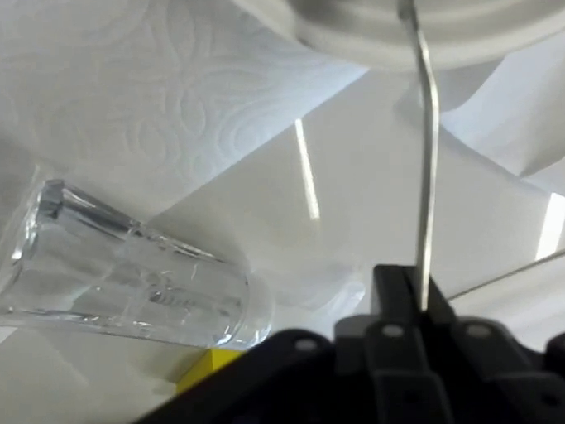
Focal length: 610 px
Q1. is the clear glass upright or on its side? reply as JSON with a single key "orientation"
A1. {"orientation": "on its side"}

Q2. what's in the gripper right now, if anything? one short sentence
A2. It appears to be holding a thin, slightly bent metal rod or handle.

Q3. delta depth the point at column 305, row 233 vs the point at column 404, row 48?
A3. 0.158 m.

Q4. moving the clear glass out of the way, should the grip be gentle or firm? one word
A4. Gentle

